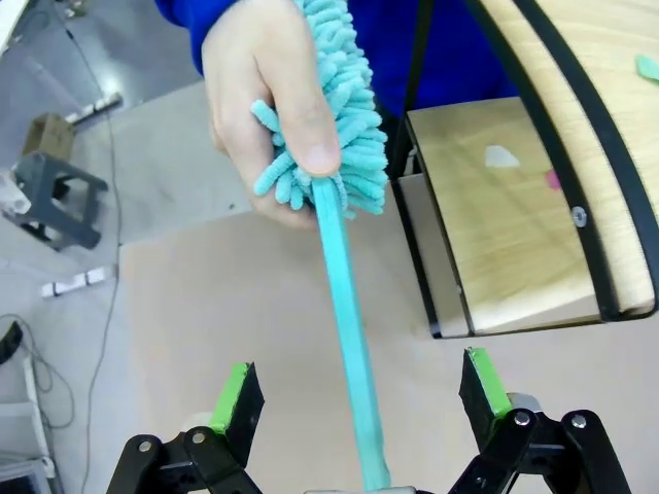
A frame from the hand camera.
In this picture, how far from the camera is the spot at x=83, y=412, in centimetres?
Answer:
About 125.5 cm.
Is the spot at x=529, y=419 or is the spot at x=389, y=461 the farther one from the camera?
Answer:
The spot at x=389, y=461.
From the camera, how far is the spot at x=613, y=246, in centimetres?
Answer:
About 10.1 cm.
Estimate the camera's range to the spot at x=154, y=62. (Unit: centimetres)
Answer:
About 169.8 cm.
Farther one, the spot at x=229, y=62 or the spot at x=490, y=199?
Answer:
The spot at x=490, y=199.
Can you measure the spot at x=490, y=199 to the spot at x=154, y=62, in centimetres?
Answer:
About 205.4 cm.
